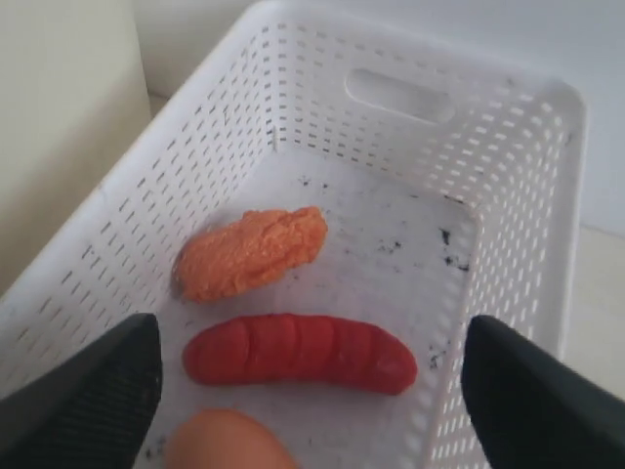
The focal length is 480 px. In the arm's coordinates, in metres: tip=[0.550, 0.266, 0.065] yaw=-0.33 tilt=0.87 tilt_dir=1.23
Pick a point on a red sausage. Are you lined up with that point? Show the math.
Red sausage: pixel (298, 353)
Going straight down, the gripper lands at: (303, 405)
Error right in the image ≈ -0.003 m
Error up in the image ≈ 0.015 m
Image right, in the arm's axes = (cos(yaw), sin(yaw)) = (cos(-0.33), sin(-0.33)) = (0.946, -0.324)
Image up, in the arm's axes = (-sin(yaw), cos(yaw)) = (0.324, 0.946)
Move = error right × image right + error up × image up = -0.003 × (0.946, -0.324) + 0.015 × (0.324, 0.946) = (0.002, 0.015) m
Goal = tip + move = (0.550, 0.266) + (0.002, 0.015) = (0.552, 0.281) m
Length of the move = √(0.002² + 0.015²) = 0.015 m
Lined up (within 0.02 m)? 0.015 < 0.02, so yes
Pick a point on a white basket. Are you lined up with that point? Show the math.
White basket: pixel (508, 195)
Going straight down, the gripper lands at: (303, 405)
Error right in the image ≈ 0.094 m
Error up in the image ≈ 0.092 m
Image right, in the arm's axes = (cos(yaw), sin(yaw)) = (cos(-0.33), sin(-0.33)) = (0.946, -0.324)
Image up, in the arm's axes = (-sin(yaw), cos(yaw)) = (0.324, 0.946)
Move = error right × image right + error up × image up = 0.094 × (0.946, -0.324) + 0.092 × (0.324, 0.946) = (0.119, 0.057) m
Goal = tip + move = (0.550, 0.266) + (0.119, 0.057) = (0.669, 0.323) m
Length of the move = √(0.119² + 0.057²) = 0.132 m
Lined up (within 0.02 m)? 0.132 ≥ 0.02, so no
